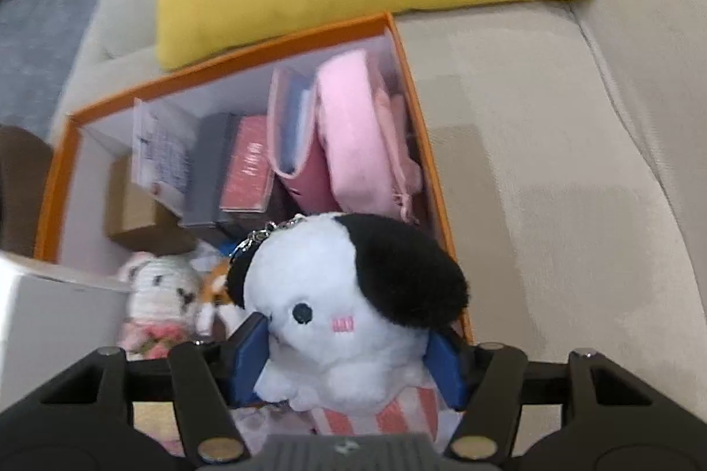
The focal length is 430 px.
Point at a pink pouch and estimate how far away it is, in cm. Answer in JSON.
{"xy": [360, 121], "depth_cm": 17.3}
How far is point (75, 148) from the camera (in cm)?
23.2
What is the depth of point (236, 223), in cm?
21.9
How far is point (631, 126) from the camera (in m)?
0.304
